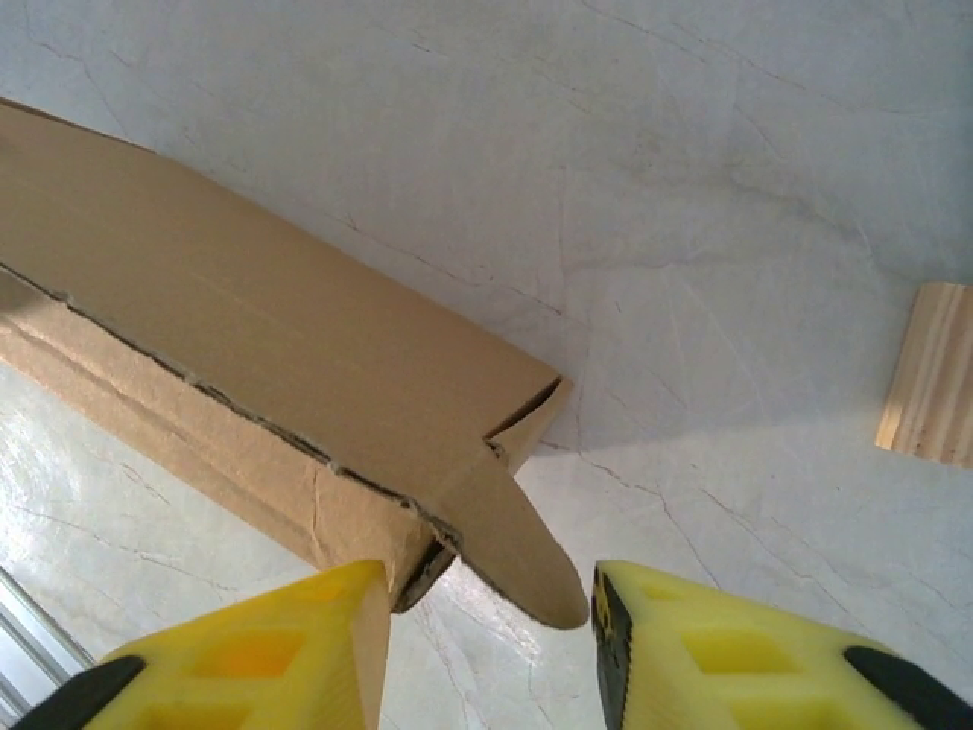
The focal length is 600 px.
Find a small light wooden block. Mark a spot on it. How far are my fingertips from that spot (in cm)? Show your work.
Where the fingertips would meet: pixel (489, 592), depth ≈ 9.3 cm
Small light wooden block: pixel (931, 371), depth ≈ 20.1 cm
Ahead = object depth - fingertip depth = 20.1 - 9.3 = 10.8 cm
Right of the fingertips ≈ 15.2 cm
Down from the fingertips ≈ -3.3 cm
Distance = sqrt(ahead^2 + right^2 + down^2) = sqrt(10.8^2 + 15.2^2 + (-3.3)^2) = 18.9 cm
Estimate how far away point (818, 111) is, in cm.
21.8
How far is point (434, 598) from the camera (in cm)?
25.7
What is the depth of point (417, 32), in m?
0.25
